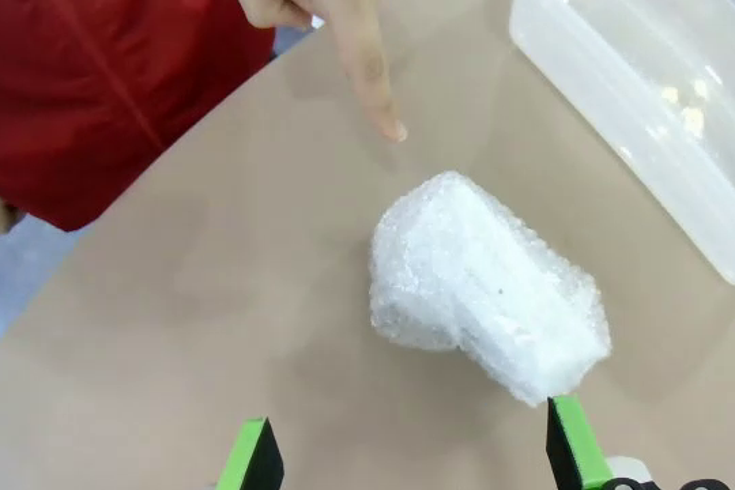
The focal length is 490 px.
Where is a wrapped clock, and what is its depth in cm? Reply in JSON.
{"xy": [489, 286], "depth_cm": 26.2}
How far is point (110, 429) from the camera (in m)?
0.315
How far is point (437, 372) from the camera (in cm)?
33.6
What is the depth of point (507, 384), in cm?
28.5
